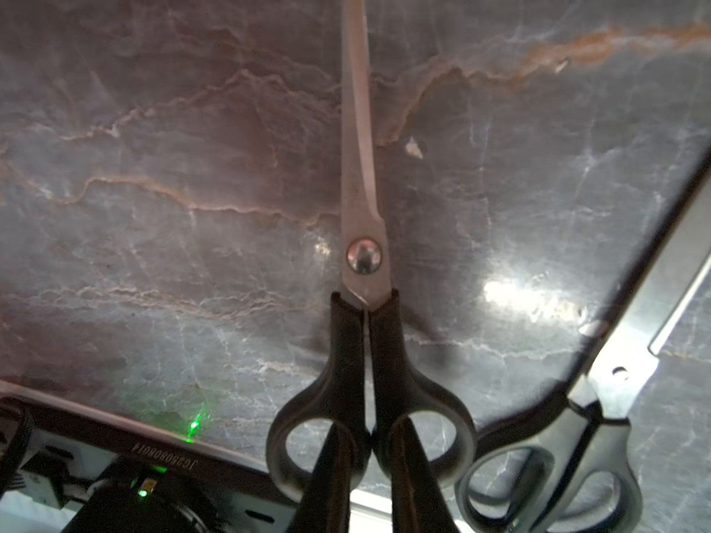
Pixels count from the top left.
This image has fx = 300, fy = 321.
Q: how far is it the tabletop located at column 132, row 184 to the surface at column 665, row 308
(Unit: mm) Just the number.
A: 175
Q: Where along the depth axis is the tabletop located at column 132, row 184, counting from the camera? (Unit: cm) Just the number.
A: 10.6
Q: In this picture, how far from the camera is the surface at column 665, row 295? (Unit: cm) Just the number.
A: 8.5
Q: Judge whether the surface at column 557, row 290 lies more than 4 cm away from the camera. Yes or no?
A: Yes.
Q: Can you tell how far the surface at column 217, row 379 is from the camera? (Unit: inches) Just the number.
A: 5.3
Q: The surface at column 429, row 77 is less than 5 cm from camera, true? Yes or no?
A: No.
